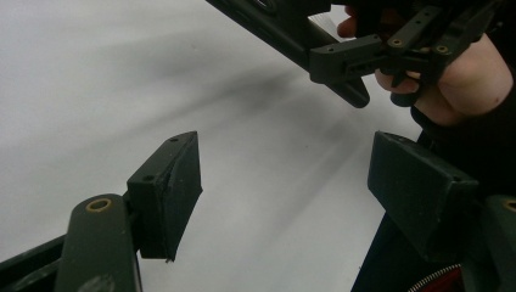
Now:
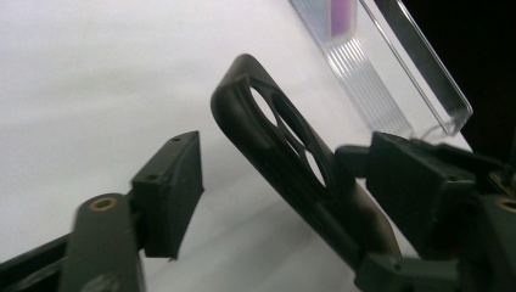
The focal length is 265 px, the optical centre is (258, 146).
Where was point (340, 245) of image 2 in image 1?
moved
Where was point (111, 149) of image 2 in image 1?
[53, 47]
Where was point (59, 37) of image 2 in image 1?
out of view
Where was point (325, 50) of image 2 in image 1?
out of view
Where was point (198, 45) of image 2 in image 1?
out of view
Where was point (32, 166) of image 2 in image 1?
out of view
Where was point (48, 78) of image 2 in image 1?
out of view
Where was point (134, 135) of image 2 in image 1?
[77, 37]
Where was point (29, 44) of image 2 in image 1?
out of view
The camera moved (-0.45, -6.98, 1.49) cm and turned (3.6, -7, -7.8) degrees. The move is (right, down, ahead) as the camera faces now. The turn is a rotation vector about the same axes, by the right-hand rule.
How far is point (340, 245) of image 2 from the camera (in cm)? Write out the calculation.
Same point in image 1: it moved, so can't triangulate
Depth ~ 11.1 cm
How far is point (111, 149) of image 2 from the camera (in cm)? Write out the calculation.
Same point in image 1: (53, 47)
Lens distortion: small
Without the rotation = (53, 47) rotated by (-3.6, 7, 7.8) degrees = (117, 50)
Disparity in y = 50 - 149 = -99 px
Pixels from centre = 50 - 146 = -96 px
Depth = (focal length * move down - pixels from centre * move ahead) / disparity = (265 * (-6.98) - (-96) * 1.49) / (-99) = (-1849.7 - (-143.04)) / (-99) = -1706.66 / (-99) = 17.2 cm
